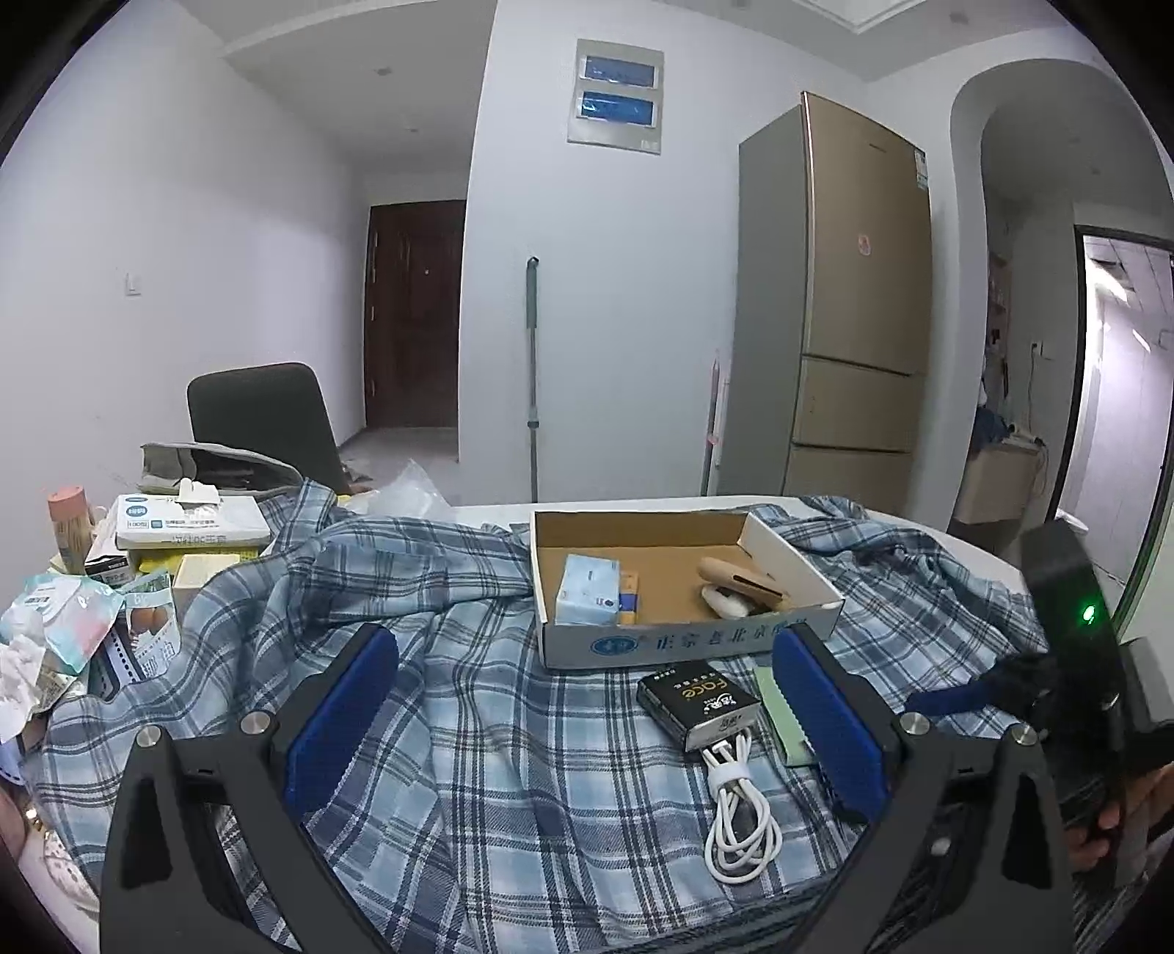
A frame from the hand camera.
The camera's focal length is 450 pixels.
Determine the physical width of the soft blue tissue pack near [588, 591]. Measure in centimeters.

4.2 centimeters.

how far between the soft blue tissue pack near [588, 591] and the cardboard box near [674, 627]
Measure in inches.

2.5 inches.

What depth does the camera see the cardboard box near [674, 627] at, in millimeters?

288 millimeters.

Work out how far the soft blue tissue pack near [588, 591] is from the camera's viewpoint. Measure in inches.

12.1 inches.

